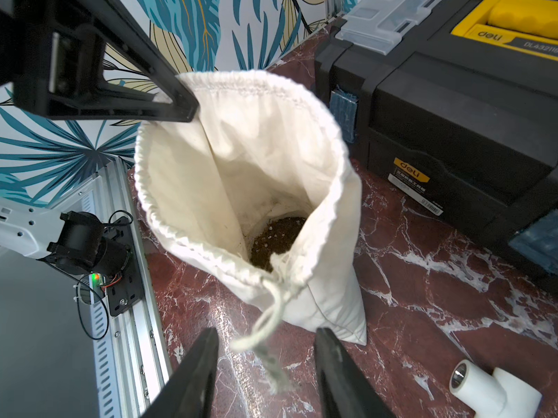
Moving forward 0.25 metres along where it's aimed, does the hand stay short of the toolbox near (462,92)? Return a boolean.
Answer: false
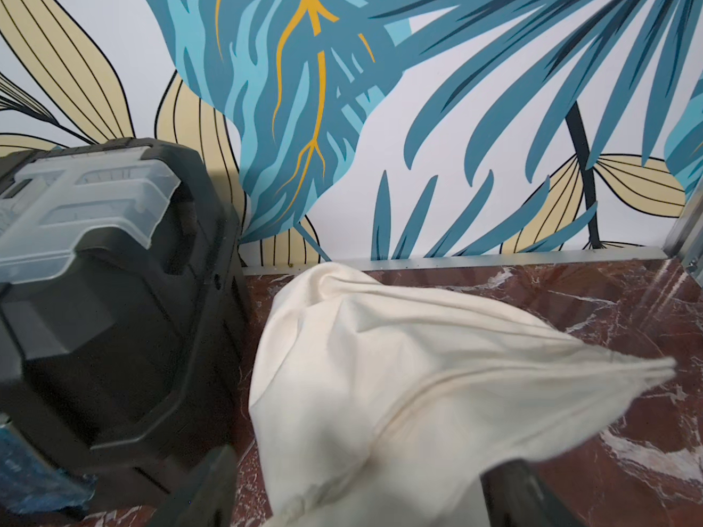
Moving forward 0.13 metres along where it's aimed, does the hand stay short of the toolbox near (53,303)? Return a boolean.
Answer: false
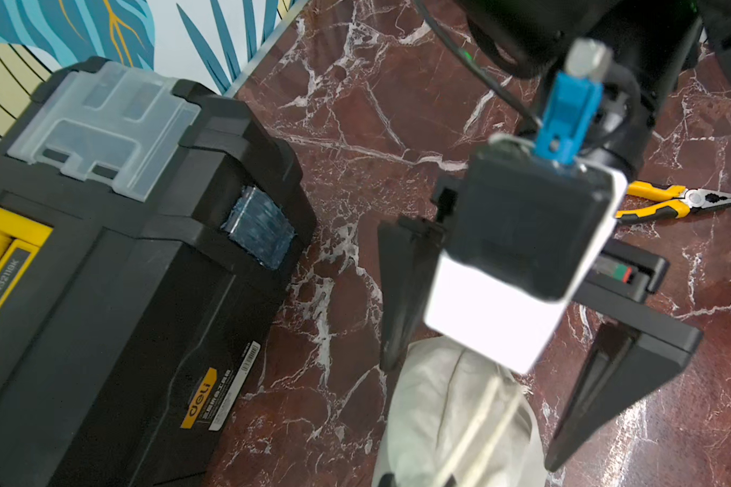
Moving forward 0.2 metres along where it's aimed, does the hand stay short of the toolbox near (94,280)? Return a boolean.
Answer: false
